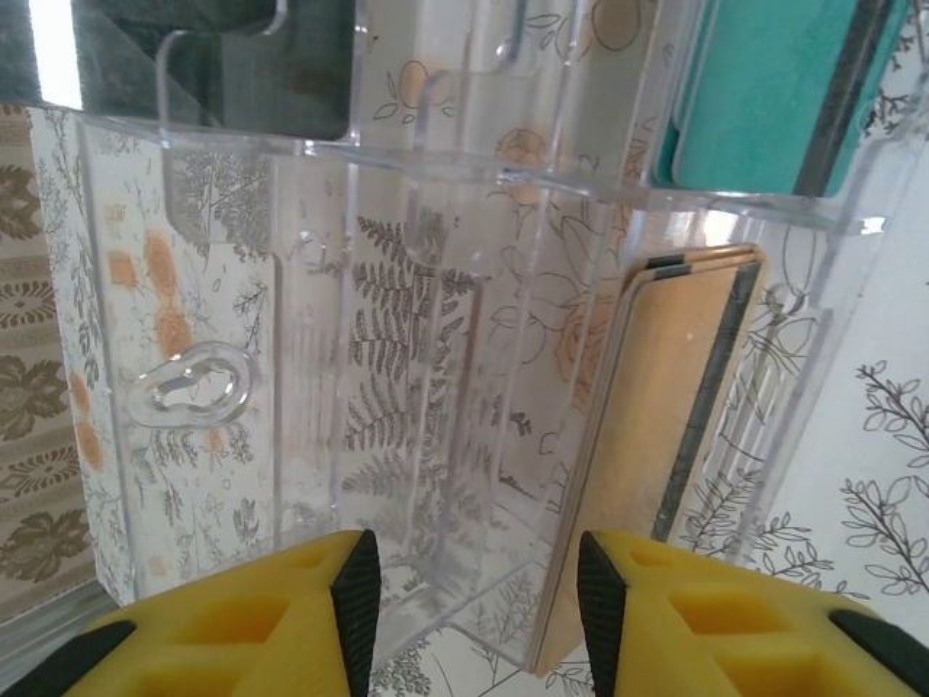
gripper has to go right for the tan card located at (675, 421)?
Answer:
Yes.
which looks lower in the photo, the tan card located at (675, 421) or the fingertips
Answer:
The fingertips.
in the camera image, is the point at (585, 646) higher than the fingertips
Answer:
No.
